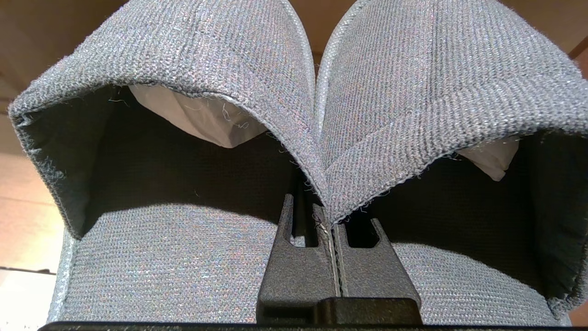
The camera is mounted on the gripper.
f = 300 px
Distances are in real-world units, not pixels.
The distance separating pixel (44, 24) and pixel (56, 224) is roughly 523 millimetres.
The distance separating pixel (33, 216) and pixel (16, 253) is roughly 90 millimetres.
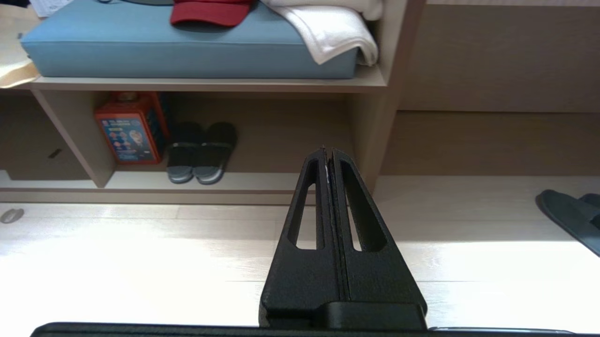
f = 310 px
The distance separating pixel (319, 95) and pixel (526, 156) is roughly 825 millimetres.
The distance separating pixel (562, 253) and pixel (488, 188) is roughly 267 millimetres.
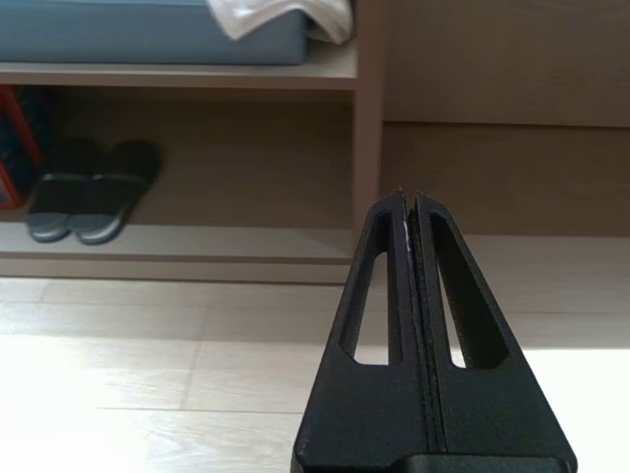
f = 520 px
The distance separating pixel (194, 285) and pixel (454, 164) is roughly 641 millimetres.
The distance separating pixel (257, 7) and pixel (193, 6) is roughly 83 millimetres.
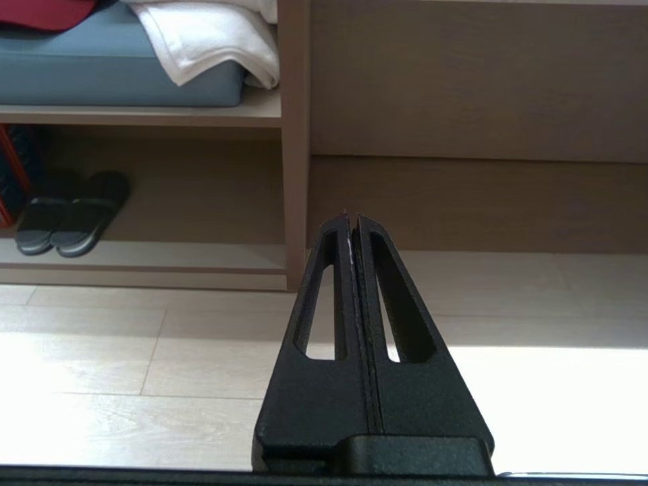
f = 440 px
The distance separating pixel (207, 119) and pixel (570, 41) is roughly 954 millimetres.
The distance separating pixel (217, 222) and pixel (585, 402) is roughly 837 millimetres.
